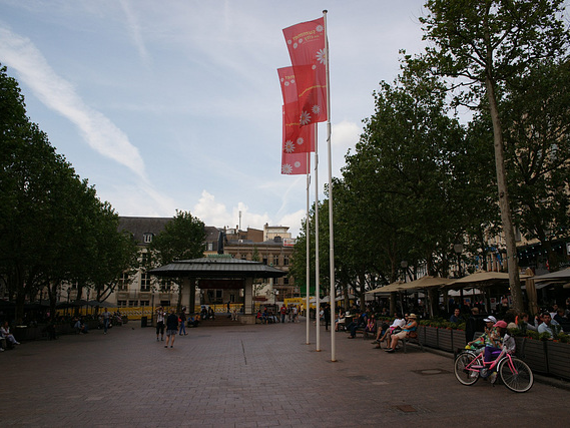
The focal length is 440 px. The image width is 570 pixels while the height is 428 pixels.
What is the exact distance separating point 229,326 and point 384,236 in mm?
17333

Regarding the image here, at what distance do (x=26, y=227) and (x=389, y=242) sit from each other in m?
22.8

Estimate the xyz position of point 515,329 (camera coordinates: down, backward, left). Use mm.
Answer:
(2964, -11303, -5931)

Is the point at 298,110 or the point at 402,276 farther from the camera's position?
the point at 402,276

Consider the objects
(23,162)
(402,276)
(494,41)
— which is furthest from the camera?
(402,276)

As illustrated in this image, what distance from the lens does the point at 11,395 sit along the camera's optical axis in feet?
32.0

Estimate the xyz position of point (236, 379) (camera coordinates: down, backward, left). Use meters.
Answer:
(4.19, -11.30, 1.22)

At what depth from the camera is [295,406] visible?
8.15m

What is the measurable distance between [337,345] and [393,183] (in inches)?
412

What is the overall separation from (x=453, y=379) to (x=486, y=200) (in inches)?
620

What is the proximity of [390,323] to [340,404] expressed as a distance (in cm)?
1343

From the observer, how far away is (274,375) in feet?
38.6

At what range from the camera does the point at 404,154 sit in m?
24.5

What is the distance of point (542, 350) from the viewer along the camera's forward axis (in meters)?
10.2

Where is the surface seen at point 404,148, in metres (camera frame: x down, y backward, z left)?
(-3.60, -24.42, -6.60)

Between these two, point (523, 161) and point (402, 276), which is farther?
point (402, 276)

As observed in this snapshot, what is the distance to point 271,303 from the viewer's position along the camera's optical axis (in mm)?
66496

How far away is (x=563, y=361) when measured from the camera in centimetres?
944

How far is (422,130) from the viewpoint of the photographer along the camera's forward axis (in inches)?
980

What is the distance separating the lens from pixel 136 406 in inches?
332

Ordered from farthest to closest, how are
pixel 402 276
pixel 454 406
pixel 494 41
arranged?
pixel 402 276 > pixel 494 41 > pixel 454 406

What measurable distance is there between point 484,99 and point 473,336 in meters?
12.0

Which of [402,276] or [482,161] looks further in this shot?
[402,276]
